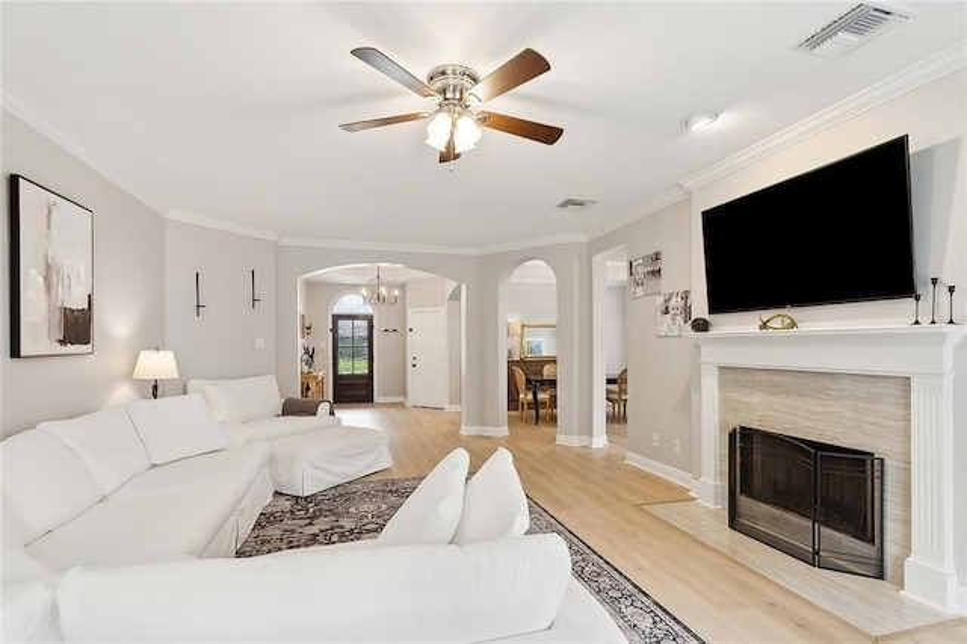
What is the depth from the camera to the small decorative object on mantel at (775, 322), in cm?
335.5
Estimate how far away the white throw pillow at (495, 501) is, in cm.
157.7
